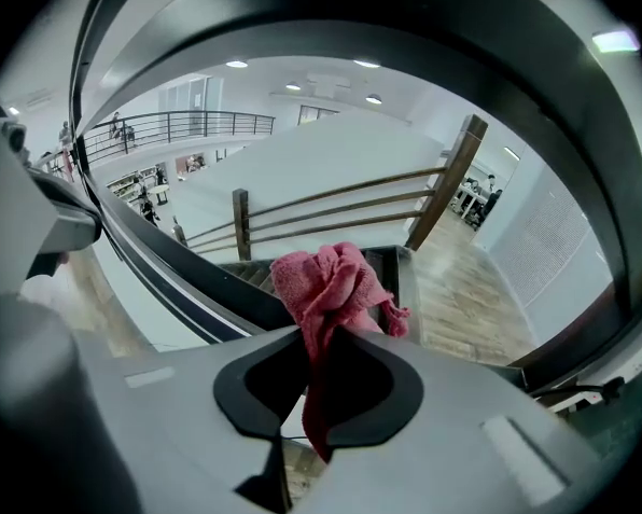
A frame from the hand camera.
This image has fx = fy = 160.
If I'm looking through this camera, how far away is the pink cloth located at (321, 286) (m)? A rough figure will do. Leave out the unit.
0.1
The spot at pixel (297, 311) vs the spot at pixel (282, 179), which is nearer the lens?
spot at pixel (297, 311)
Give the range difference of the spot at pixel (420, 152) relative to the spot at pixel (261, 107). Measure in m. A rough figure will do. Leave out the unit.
-3.8
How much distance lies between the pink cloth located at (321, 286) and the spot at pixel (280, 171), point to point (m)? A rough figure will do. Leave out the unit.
1.5
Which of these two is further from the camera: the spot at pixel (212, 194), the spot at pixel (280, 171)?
spot at pixel (212, 194)
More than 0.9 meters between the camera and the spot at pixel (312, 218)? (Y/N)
Y
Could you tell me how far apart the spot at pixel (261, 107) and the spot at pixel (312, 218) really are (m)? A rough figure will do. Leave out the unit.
6.7
